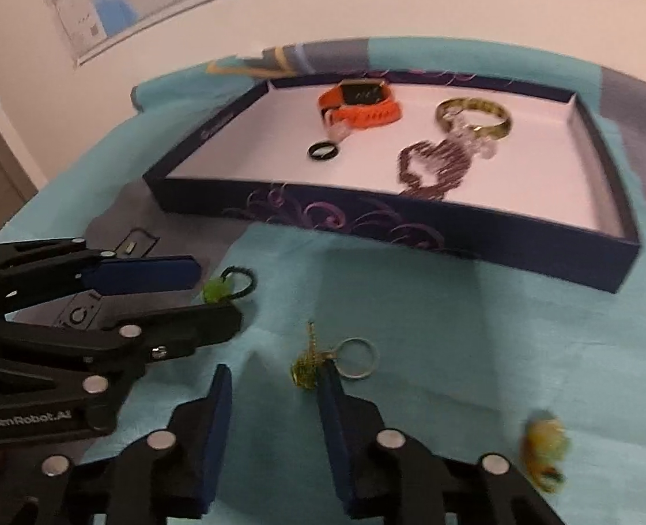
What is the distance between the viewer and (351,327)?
0.147 m

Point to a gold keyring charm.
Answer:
(310, 365)

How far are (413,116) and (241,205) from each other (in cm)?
16.4

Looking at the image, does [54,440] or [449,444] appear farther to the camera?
[449,444]

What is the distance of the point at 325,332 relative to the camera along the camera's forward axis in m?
0.147

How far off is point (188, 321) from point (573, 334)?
15.9cm

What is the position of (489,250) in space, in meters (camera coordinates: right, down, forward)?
(0.077, -0.006, 0.149)

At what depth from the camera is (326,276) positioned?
0.169 m

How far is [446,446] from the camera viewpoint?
0.104m

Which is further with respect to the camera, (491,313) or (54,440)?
(491,313)

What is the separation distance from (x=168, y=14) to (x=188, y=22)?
0.137 ft

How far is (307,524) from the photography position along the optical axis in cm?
9.3

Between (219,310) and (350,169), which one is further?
(350,169)

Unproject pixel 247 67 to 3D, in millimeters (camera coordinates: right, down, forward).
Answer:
(-92, -264, 415)

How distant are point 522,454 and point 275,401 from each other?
9.6cm

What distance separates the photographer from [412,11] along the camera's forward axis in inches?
11.85

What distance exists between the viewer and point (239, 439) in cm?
11.9

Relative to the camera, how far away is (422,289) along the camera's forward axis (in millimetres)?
153
